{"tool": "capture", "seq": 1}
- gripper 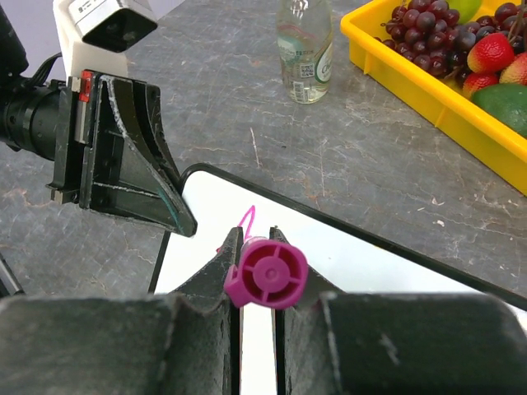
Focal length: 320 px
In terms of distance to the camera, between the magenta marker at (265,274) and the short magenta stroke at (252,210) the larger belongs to the short magenta stroke.
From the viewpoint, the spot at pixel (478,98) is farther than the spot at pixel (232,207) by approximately 11.7 cm.
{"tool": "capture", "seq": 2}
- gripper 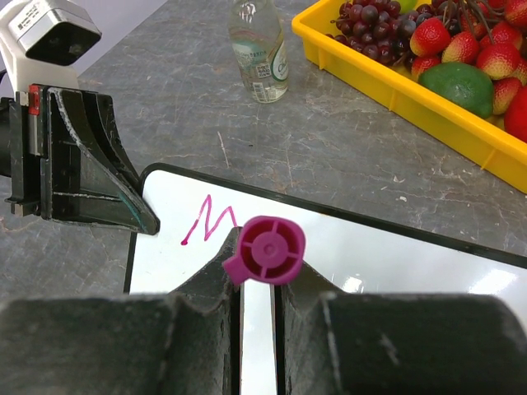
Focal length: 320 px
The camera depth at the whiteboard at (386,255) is 18.8 cm.
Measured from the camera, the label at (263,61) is 39.5 cm away.
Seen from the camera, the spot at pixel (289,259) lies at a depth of 7.4 cm.
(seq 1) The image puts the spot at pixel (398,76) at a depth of 39.1 cm.
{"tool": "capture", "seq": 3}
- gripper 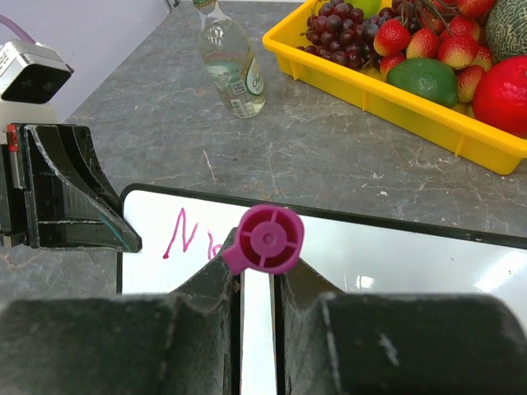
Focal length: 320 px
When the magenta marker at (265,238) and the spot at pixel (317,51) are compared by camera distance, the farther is the spot at pixel (317,51).
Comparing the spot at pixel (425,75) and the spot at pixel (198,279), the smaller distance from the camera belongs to the spot at pixel (198,279).
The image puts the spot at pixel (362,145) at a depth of 39.6 cm.
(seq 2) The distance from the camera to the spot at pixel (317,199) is 36.6 cm.
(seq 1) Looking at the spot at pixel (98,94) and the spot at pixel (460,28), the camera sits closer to the spot at pixel (98,94).
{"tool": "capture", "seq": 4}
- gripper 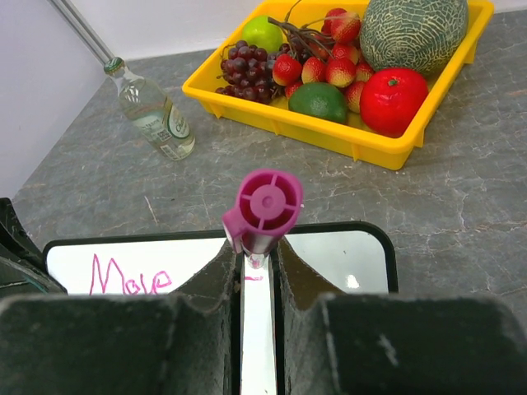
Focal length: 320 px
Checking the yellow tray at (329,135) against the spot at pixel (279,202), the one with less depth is the spot at pixel (279,202).
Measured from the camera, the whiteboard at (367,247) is 18.9 cm away.
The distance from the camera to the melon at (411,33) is 35.0 cm.
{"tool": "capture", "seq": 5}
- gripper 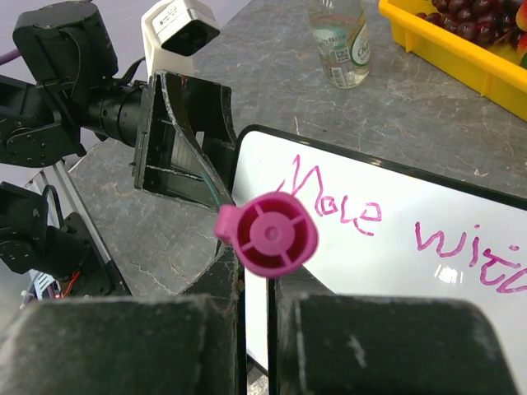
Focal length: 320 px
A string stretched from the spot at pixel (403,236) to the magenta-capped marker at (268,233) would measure 16.6 cm.
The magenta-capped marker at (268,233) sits 6.4 cm from the camera.
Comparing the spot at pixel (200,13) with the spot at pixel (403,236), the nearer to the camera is the spot at pixel (403,236).
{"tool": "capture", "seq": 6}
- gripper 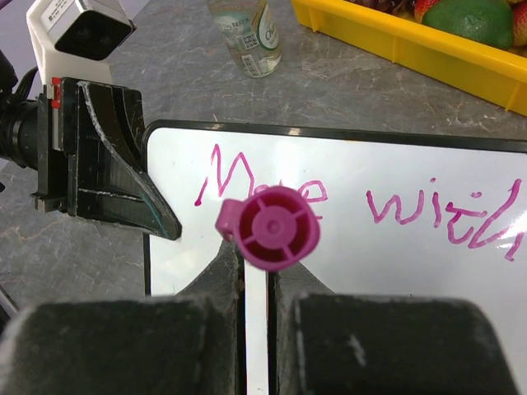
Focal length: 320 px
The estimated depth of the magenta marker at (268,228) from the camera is 6.8 cm.
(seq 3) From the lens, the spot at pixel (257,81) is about 43.8 cm away.
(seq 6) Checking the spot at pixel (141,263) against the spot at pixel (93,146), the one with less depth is the spot at pixel (93,146).
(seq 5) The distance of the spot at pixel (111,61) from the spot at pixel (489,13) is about 41.3 cm.
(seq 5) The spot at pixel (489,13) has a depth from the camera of 36.4 cm.
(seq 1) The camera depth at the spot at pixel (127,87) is 21.6 cm.
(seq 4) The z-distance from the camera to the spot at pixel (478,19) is 37.0 cm.
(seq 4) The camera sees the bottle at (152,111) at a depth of 44.5 cm.
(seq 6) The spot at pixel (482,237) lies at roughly 15.1 cm from the camera.
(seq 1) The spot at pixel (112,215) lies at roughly 23.9 cm from the camera.
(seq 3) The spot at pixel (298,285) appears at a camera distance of 8.7 cm.
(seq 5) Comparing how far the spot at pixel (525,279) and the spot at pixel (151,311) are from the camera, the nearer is the spot at pixel (151,311).
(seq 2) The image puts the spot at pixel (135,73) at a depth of 56.4 cm.
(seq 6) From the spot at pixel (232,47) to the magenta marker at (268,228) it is 37.5 cm.
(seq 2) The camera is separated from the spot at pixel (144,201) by 24.7 cm.
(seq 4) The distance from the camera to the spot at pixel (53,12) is 73.2 cm.
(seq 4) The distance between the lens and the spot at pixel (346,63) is 40.1 cm.
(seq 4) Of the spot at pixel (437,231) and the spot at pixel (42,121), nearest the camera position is the spot at pixel (437,231).
